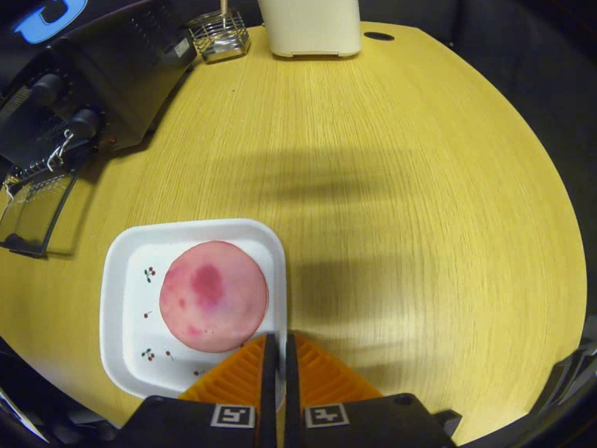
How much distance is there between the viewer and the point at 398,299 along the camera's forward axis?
152 mm

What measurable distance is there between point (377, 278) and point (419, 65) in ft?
1.097

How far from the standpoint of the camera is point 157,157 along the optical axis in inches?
9.22

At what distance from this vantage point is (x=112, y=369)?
131 mm

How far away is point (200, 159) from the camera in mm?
222

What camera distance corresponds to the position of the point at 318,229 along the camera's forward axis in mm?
179

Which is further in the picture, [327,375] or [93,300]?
[93,300]

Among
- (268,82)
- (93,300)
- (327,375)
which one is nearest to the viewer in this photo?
(327,375)

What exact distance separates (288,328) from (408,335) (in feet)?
0.265

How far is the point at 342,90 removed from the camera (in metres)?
0.238

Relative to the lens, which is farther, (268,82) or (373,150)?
(268,82)

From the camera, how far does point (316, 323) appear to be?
154mm

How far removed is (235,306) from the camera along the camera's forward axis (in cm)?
15.7

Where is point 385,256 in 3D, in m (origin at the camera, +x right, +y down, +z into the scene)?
(0.060, 0.025, 0.165)

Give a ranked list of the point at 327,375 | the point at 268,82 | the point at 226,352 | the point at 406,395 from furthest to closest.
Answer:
the point at 268,82 > the point at 226,352 > the point at 327,375 > the point at 406,395

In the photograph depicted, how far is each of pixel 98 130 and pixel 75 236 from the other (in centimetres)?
14.6

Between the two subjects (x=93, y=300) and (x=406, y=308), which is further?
(x=93, y=300)

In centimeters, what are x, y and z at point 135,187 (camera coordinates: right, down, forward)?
(-16.7, -4.5, 22.3)

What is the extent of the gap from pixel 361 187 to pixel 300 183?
0.047 metres

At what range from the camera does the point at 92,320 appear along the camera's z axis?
17.3 cm

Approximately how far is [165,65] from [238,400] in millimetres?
377

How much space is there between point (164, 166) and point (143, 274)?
0.413 feet

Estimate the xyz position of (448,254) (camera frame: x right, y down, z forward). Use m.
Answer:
(0.107, 0.024, 0.158)
